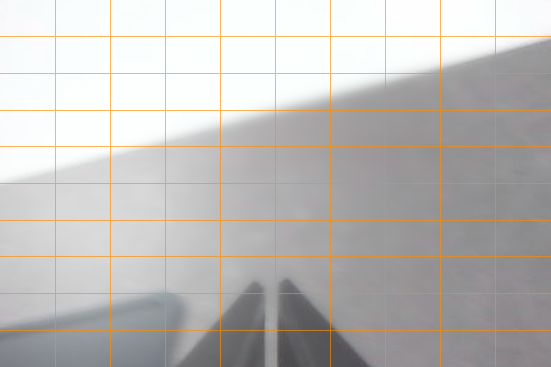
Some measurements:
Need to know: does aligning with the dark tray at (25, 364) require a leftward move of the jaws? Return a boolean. true
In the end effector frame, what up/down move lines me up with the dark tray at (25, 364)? down 21.8 centimeters
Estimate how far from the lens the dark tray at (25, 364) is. approximately 41.8 centimeters
